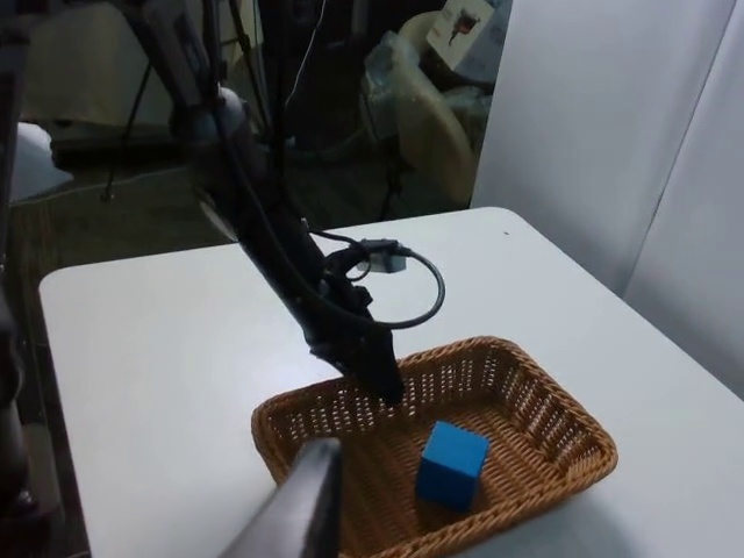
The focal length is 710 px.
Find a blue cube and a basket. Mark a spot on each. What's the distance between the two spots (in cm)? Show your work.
Blue cube: pixel (453, 458), depth: about 61.2 cm
Basket: pixel (479, 384), depth: about 75.8 cm
Offset across the image: about 6.5 cm
Depth offset = 75.8 - 61.2 = 14.6 cm
Straight-line distance = sqrt(offset across the image^2 + depth offset^2) = sqrt(6.5^2 + 14.6^2) = 16.0 cm
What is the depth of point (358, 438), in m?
0.691
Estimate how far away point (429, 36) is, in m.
2.079
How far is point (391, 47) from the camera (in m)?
2.075
